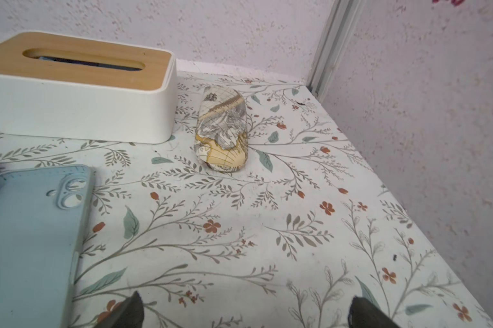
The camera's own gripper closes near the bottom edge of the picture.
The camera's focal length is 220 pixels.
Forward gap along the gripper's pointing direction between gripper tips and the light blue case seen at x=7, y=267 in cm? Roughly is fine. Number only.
5
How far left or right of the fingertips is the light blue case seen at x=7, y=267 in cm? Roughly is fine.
17 left
